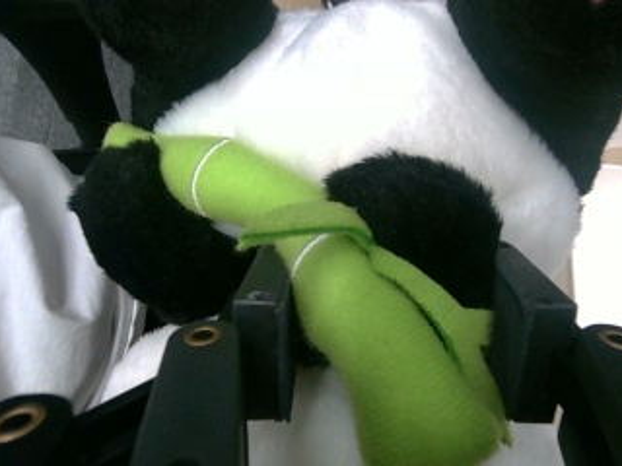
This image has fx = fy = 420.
Input: The black paw at (416, 222) is less than 100 mm from camera, true?
Output: yes
Input: The green bamboo at (358, 313) is less than 200 mm from camera, true?
Output: yes
Input: The spot at (348, 311) is less than 200 mm from camera, true?
Output: yes
Input: The spot at (142, 41) is less than 150 mm from camera, true?
Output: yes
Input: The spot at (187, 109) is less than 150 mm from camera, true?
Output: yes
Input: The spot at (333, 210) is less than 200 mm from camera, true?
Output: yes
